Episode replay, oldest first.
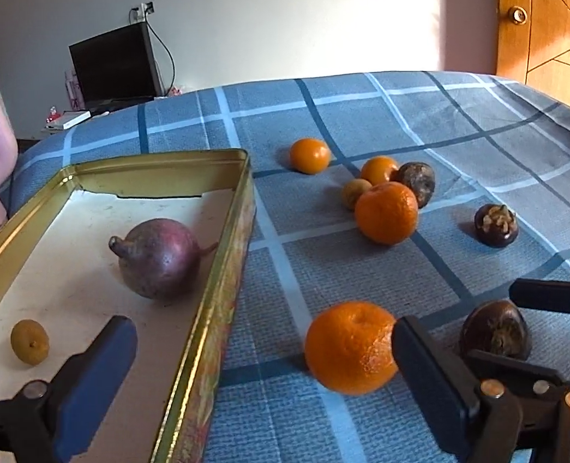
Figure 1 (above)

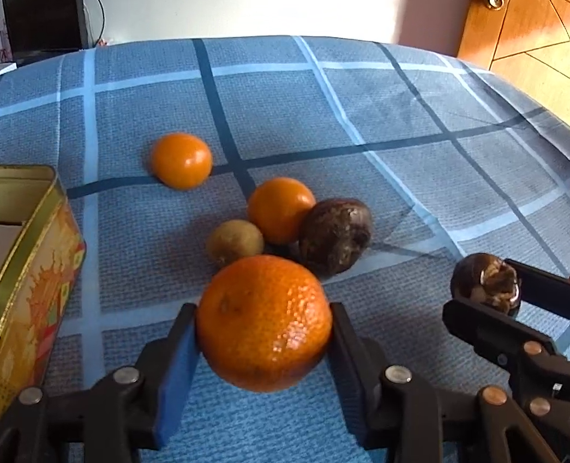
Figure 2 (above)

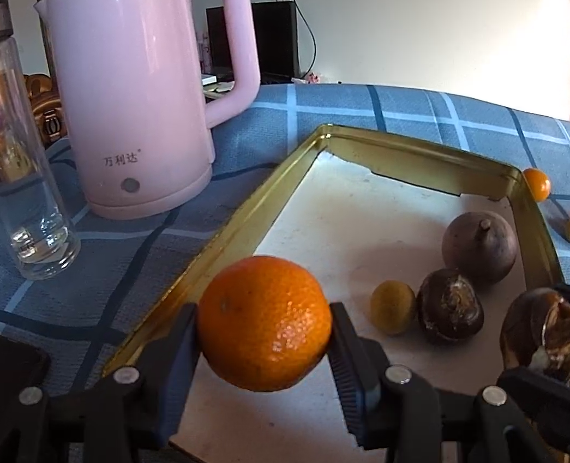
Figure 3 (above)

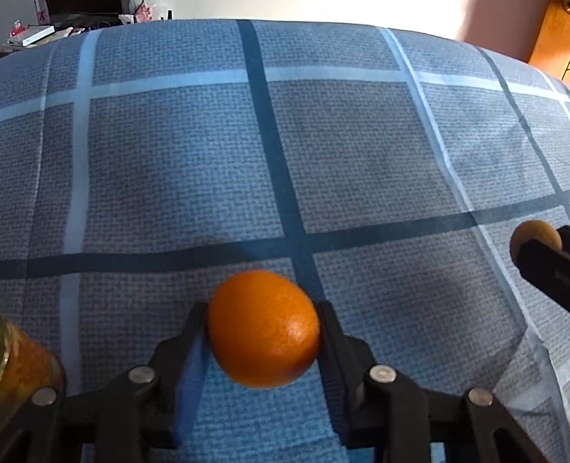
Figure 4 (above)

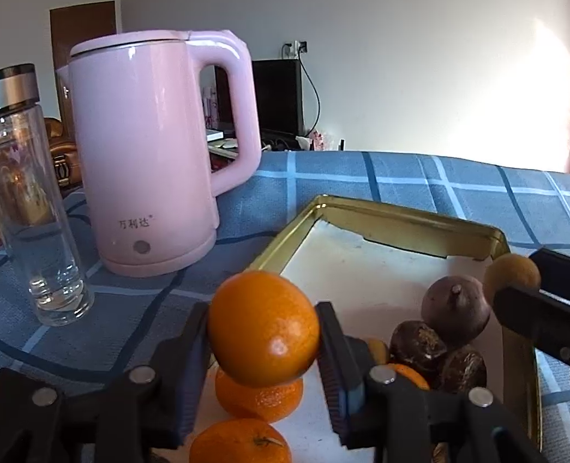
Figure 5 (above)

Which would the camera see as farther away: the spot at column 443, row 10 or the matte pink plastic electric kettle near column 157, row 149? The spot at column 443, row 10
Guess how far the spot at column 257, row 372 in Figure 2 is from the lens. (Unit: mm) ~91 mm
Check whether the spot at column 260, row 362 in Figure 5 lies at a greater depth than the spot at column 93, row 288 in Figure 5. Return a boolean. False
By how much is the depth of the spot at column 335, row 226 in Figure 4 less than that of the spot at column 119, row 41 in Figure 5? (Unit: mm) 55 mm
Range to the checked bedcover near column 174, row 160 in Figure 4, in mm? ~159 mm
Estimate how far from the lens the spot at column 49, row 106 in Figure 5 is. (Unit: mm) ~3046 mm
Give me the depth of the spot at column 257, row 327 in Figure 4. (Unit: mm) ~93 mm
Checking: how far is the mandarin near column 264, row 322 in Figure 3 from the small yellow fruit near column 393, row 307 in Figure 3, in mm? ~97 mm
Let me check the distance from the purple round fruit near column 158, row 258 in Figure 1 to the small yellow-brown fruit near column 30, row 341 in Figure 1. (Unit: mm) ~100 mm
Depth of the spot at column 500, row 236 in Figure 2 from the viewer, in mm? ~211 mm
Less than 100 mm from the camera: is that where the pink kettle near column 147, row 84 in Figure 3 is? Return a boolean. False
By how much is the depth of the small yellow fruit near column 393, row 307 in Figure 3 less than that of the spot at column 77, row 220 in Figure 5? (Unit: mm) 211 mm
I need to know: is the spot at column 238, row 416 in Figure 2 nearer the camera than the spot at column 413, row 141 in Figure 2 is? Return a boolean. True
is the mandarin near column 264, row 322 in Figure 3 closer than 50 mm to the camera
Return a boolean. False
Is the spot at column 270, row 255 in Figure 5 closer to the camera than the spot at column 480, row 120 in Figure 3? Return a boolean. True
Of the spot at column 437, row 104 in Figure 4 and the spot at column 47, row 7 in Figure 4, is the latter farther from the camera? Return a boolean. True
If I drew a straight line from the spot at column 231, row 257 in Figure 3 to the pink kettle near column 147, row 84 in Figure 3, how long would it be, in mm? ~155 mm
